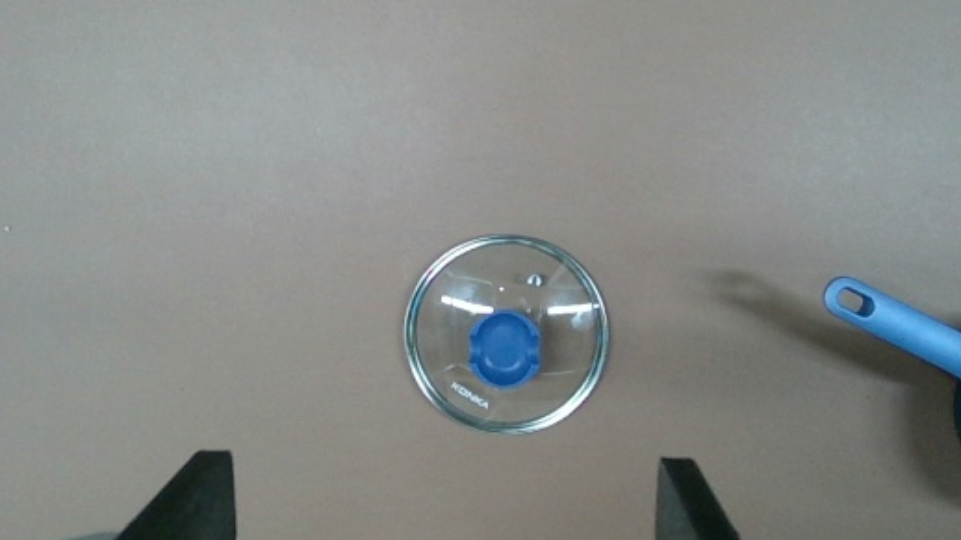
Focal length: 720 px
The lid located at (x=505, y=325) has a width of 17.2 cm.
